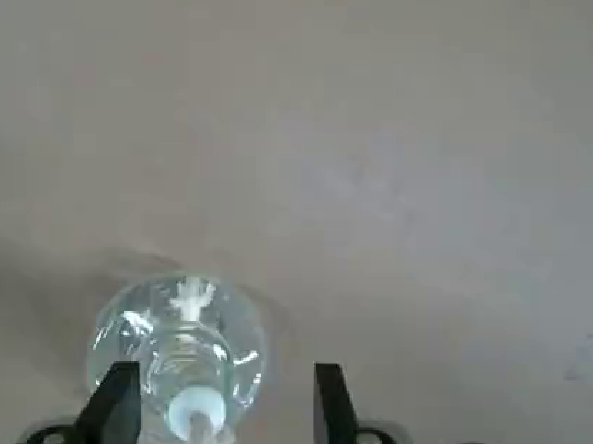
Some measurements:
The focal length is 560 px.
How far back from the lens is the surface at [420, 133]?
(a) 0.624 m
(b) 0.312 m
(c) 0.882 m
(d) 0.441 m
(b) 0.312 m
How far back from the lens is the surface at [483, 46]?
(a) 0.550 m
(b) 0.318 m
(b) 0.318 m
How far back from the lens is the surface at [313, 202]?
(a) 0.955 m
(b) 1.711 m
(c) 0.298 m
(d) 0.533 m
(c) 0.298 m
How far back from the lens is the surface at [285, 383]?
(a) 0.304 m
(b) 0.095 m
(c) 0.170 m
(a) 0.304 m
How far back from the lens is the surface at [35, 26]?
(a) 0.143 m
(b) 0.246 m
(b) 0.246 m
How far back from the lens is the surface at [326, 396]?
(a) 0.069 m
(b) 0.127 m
(b) 0.127 m
